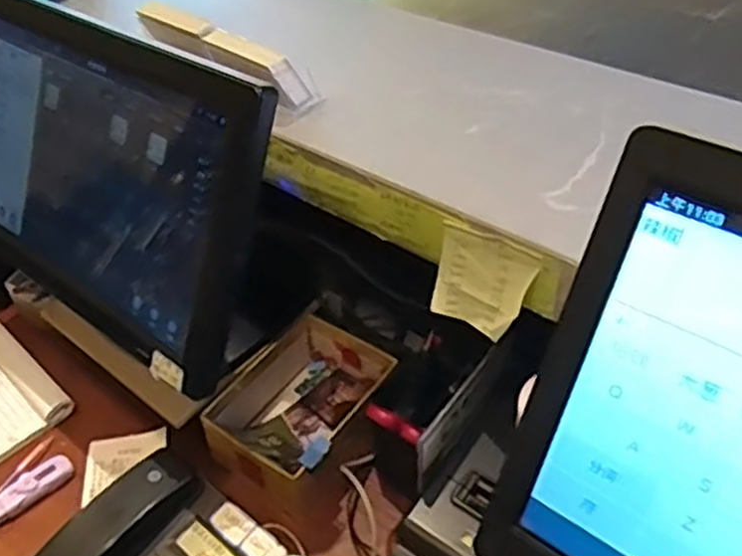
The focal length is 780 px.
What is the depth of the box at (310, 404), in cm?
74.6
